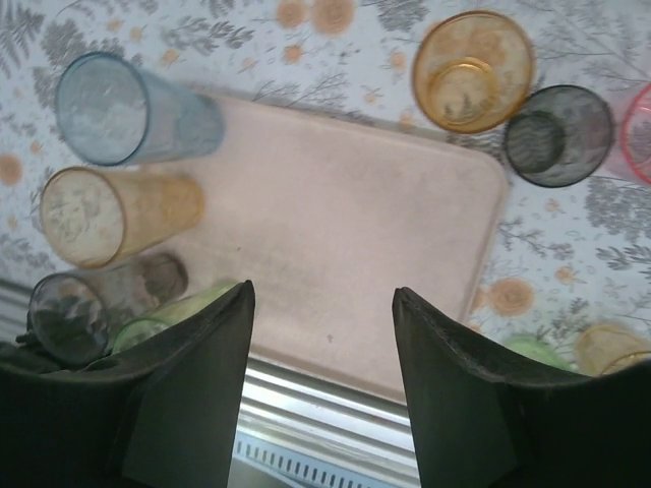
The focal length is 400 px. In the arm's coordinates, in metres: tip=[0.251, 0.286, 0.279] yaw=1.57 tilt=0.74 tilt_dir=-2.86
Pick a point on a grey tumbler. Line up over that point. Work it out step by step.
Grey tumbler: at (557, 135)
Going straight down, the gripper lands at: (391, 219)
Error right in the image: about 0.145 m
Error up in the image: about 0.079 m
Image right, in the arm's axes = (cos(yaw), sin(yaw)) = (cos(1.57), sin(1.57)) = (0.001, 1.000)
Image up, in the arm's axes = (-sin(yaw), cos(yaw)) = (-1.000, 0.001)
Move = error right * image right + error up * image up = 0.145 * (0.001, 1.000) + 0.079 * (-1.000, 0.001) = (-0.079, 0.145) m
Goal = tip + move = (0.251, 0.286) + (-0.079, 0.145) = (0.172, 0.431) m
Length of the move = sqrt((-0.079)^2 + 0.145^2) = 0.165 m
Lined up before moving (within 0.02 m)? 0.165 >= 0.02, so no
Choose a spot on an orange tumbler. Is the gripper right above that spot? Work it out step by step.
Orange tumbler: at (473, 71)
Going straight down, the gripper lands at: (391, 219)
Error right in the image: about 0.070 m
Error up in the image: about 0.137 m
Image right, in the arm's axes = (cos(yaw), sin(yaw)) = (cos(1.57), sin(1.57)) = (0.001, 1.000)
Image up, in the arm's axes = (-sin(yaw), cos(yaw)) = (-1.000, 0.001)
Move = error right * image right + error up * image up = 0.070 * (0.001, 1.000) + 0.137 * (-1.000, 0.001) = (-0.137, 0.070) m
Goal = tip + move = (0.251, 0.286) + (-0.137, 0.070) = (0.114, 0.356) m
Length of the move = sqrt((-0.137)^2 + 0.070^2) = 0.154 m
Lined up (within 0.02 m)? 0.154 >= 0.02, so no
